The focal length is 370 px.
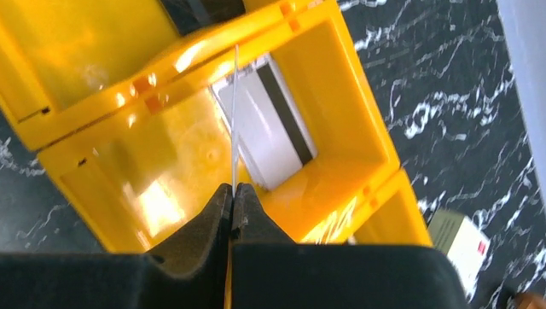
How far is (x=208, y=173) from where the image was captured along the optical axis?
0.262 meters

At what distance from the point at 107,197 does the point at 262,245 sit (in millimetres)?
175

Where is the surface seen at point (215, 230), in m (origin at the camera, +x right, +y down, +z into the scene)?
(-0.015, 0.019, 0.092)

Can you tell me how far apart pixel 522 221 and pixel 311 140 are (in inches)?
14.16

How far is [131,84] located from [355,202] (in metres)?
0.148

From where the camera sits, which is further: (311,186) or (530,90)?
(530,90)

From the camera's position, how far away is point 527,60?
1.524ft

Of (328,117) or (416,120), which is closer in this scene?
(328,117)

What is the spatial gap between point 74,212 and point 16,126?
0.068 metres

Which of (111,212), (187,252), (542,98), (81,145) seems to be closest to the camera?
(187,252)

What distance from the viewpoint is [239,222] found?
0.323 feet

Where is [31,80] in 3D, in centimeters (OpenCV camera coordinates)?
(-11.5, -3.5, 16.8)

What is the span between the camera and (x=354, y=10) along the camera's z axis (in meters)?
0.322

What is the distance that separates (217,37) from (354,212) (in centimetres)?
13.2

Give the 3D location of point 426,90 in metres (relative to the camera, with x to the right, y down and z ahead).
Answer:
(0.154, -0.065, 0.378)

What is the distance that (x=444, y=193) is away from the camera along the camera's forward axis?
40.2 cm

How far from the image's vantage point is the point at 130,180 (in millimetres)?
235

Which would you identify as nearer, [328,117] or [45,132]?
[45,132]

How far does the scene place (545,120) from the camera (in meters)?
0.484

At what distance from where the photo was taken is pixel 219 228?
0.095m

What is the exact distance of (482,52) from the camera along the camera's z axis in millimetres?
423

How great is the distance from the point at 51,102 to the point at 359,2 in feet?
0.856

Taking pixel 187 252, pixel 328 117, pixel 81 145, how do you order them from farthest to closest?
pixel 328 117 > pixel 81 145 > pixel 187 252
